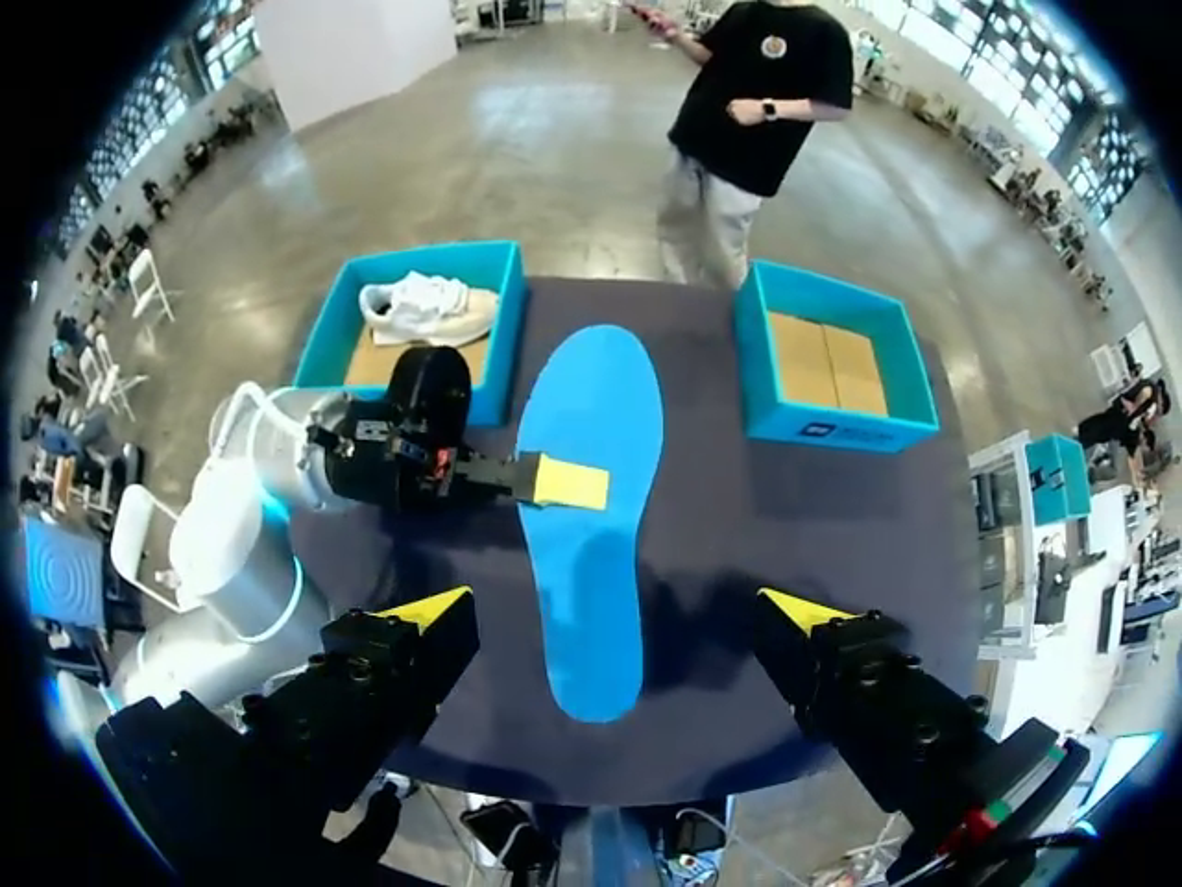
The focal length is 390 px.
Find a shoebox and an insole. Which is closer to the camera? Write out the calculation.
Shoebox: at (832, 361), depth ≈ 71.5 cm
Insole: at (593, 414), depth ≈ 23.3 cm
Depths: 23.3 < 71.5
Closer to the camera: insole
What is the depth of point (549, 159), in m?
2.073
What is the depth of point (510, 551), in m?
0.571
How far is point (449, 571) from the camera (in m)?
0.553
